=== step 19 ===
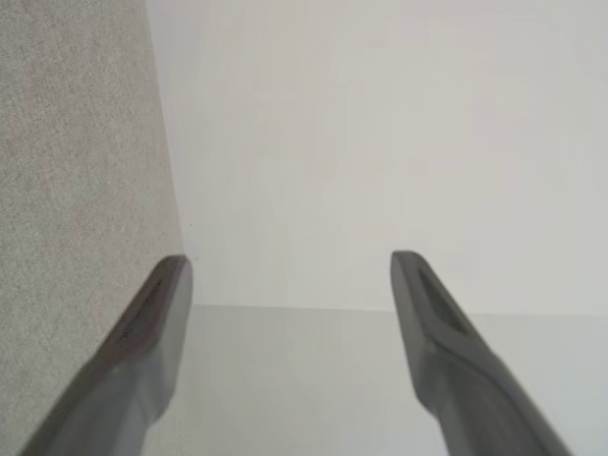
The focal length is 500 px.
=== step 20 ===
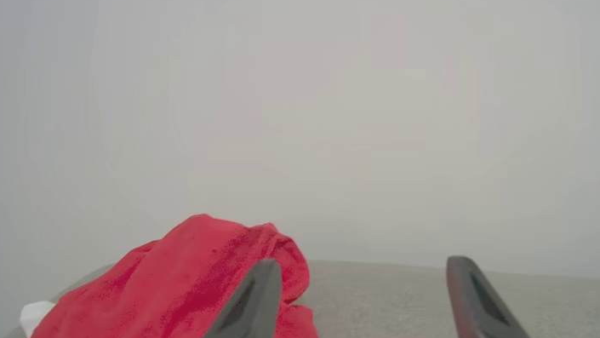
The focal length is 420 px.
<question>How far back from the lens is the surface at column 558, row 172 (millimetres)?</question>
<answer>622</answer>
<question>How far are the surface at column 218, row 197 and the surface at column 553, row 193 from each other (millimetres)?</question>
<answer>556</answer>
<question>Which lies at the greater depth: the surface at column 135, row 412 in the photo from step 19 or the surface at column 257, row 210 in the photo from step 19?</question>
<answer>surface at column 257, row 210 in the photo from step 19</answer>
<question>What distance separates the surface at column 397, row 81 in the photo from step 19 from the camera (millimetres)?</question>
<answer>599</answer>
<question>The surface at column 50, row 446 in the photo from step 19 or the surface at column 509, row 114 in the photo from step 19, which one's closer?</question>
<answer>surface at column 50, row 446 in the photo from step 19</answer>
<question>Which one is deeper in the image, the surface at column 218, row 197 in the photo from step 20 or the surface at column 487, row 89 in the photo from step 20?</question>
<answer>surface at column 218, row 197 in the photo from step 20</answer>
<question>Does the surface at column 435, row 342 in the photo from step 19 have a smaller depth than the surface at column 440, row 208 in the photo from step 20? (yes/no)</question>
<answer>yes</answer>
